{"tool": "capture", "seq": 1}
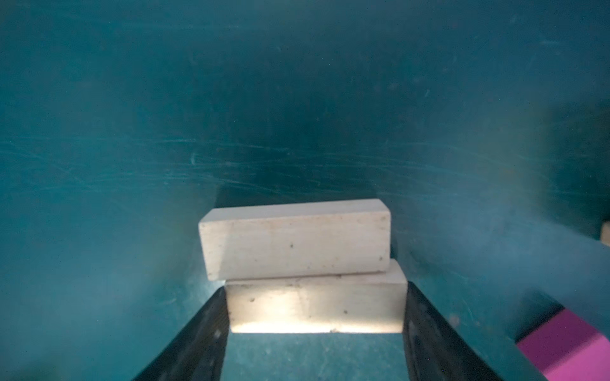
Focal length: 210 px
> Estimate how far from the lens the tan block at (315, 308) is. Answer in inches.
Around 3.4 inches.
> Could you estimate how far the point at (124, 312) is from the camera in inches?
Around 4.3 inches.
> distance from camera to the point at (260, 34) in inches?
Around 3.2 inches.
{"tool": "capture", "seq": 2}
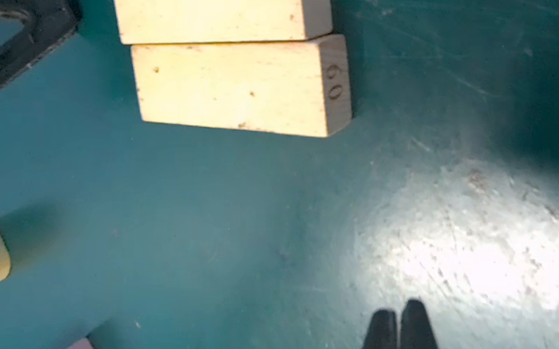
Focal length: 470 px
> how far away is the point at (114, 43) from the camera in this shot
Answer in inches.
Around 7.7 inches.
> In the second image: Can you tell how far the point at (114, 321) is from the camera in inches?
Around 10.1 inches.
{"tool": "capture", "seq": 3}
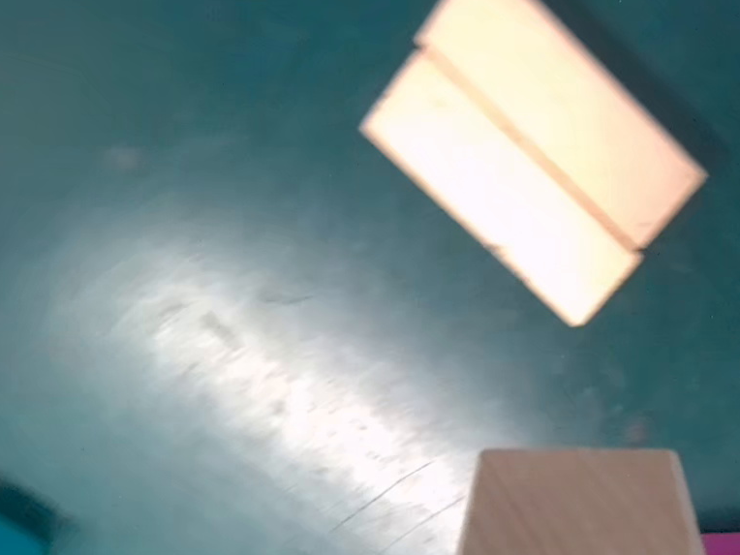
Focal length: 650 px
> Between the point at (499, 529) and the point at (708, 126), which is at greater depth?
The point at (708, 126).
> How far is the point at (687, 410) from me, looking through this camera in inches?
Around 6.9 inches.
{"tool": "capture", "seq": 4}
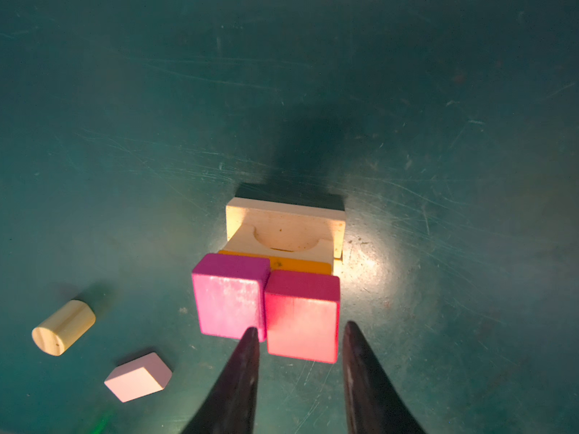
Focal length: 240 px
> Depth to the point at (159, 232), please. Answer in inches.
Around 7.4 inches.
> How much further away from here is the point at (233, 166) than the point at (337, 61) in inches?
Around 1.3 inches.
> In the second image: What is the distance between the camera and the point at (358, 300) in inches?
Around 6.4 inches.
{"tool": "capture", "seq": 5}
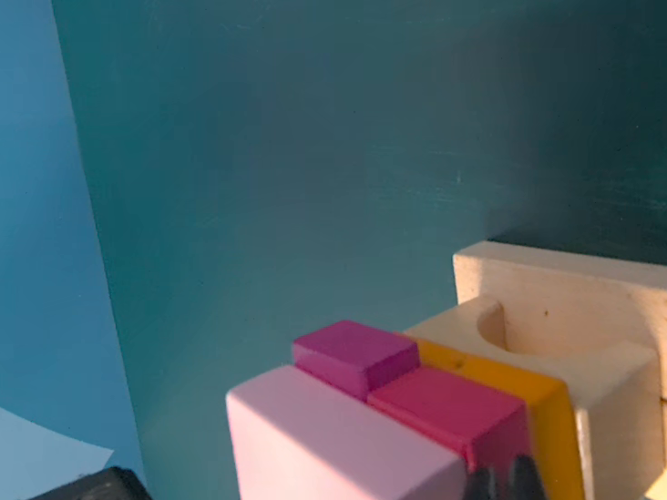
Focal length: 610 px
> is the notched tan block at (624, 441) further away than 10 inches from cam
No.
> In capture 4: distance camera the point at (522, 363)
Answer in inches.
Around 6.9 inches.
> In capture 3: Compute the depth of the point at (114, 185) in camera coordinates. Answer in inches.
Around 8.5 inches.
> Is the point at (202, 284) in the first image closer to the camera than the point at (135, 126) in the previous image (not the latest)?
Yes.
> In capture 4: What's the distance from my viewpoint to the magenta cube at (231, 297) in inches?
Around 4.0 inches.
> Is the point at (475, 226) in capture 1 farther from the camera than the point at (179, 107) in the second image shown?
No.
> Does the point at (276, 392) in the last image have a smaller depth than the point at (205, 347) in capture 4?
Yes.
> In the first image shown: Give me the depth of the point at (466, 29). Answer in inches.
Around 3.2 inches.
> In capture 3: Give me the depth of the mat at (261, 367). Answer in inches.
Around 8.4 inches.
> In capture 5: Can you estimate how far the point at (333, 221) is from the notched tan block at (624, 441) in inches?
Around 6.6 inches.
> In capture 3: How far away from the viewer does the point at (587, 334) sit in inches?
Around 7.2 inches.
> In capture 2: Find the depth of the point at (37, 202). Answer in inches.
Around 10.5 inches.
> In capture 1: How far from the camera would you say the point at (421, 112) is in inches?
Around 3.4 inches.
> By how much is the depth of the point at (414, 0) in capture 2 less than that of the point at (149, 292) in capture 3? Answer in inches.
4.1 inches.
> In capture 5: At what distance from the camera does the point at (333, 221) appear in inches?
Around 10.8 inches.
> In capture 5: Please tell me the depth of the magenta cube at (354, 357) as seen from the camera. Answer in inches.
Around 5.3 inches.
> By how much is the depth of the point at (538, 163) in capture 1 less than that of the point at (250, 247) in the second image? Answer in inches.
3.7 inches.
